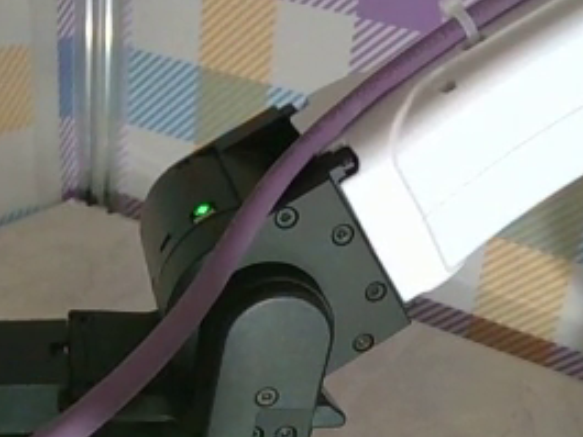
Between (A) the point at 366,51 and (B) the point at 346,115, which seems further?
(A) the point at 366,51

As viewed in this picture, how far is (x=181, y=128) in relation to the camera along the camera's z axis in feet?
3.260

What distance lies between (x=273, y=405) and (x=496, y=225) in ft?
0.270

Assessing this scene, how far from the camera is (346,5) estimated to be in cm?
85.1

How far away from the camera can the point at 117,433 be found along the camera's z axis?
0.805 feet

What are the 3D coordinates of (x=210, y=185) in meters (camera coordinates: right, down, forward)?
(-0.023, -0.009, 0.260)

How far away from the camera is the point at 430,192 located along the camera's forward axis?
23.9cm

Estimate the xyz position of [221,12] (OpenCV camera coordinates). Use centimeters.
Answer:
(-7.0, -21.2, 92.3)

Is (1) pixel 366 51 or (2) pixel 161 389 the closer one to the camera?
(2) pixel 161 389

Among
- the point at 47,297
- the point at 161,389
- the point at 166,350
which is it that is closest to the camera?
the point at 166,350

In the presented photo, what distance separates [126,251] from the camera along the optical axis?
894mm

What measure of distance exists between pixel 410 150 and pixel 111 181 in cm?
85.3

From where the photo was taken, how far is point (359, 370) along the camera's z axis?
73.1 centimetres

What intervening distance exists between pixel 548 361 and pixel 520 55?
0.666m

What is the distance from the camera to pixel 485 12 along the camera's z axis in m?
0.255

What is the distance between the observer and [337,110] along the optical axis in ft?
0.790

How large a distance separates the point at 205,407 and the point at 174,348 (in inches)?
0.95

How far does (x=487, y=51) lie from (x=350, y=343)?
0.092 m

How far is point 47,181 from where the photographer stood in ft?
3.301

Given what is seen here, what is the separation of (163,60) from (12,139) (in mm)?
179

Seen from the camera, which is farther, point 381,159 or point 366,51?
point 366,51

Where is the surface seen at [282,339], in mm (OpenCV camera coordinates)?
(-2, 32, 231)

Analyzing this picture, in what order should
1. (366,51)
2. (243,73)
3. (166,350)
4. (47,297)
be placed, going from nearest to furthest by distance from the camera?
(166,350), (47,297), (366,51), (243,73)
